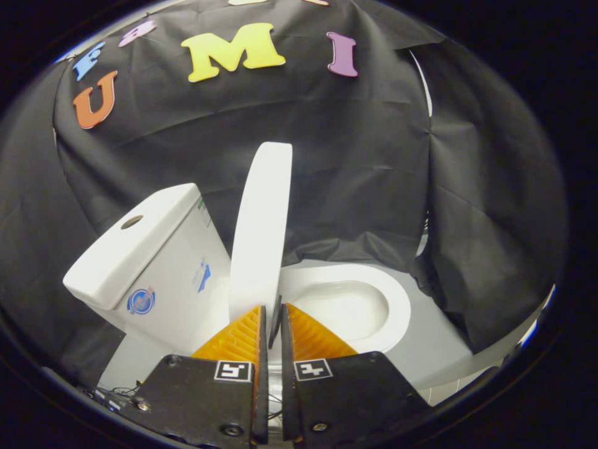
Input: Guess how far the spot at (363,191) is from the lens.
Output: About 0.888m from the camera.
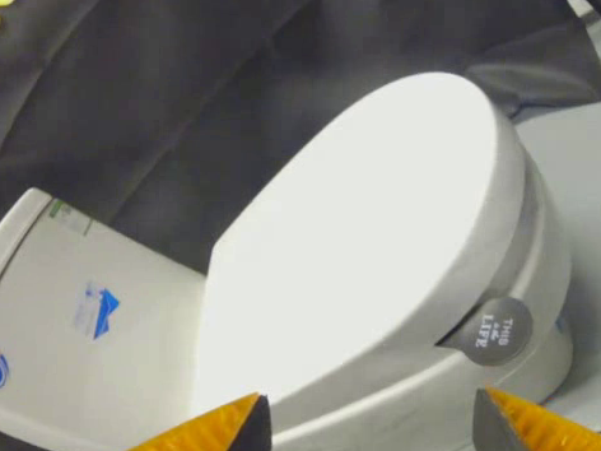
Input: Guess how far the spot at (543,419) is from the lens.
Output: About 0.099m from the camera.
